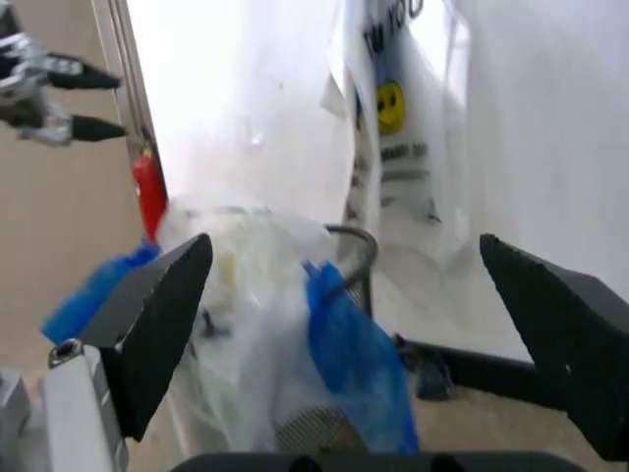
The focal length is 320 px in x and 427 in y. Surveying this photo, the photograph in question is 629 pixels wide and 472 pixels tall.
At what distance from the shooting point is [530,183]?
1.418ft

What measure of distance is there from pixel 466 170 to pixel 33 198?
2.240 meters

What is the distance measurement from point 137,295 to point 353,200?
17.42 inches

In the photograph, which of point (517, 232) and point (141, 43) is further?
point (141, 43)

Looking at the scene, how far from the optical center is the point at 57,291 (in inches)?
73.05

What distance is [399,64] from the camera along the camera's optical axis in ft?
1.481

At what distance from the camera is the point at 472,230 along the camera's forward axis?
0.487 metres

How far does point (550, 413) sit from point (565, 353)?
504mm

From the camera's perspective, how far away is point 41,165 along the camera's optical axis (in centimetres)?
180.1

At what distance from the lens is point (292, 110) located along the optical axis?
0.655m

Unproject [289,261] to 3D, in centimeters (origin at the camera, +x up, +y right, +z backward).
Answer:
(-1.2, -1.4, -22.5)

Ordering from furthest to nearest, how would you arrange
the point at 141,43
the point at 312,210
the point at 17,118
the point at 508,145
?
the point at 141,43, the point at 312,210, the point at 508,145, the point at 17,118

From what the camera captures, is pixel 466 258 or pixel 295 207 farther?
pixel 295 207

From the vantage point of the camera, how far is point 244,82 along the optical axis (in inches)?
28.42

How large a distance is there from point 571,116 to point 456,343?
0.302 m

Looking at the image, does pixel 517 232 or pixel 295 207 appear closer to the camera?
pixel 517 232

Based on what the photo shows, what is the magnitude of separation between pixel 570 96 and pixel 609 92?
36 millimetres

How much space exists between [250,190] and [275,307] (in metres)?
0.607

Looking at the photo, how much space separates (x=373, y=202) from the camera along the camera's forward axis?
0.470 metres

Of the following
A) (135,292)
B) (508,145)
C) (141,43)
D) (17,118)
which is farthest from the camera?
(141,43)

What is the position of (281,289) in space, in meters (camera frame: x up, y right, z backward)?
(-0.026, -0.019, -0.212)

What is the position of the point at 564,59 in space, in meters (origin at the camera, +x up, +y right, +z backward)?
(0.164, 0.314, -0.386)

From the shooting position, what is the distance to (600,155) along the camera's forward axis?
1.260 ft
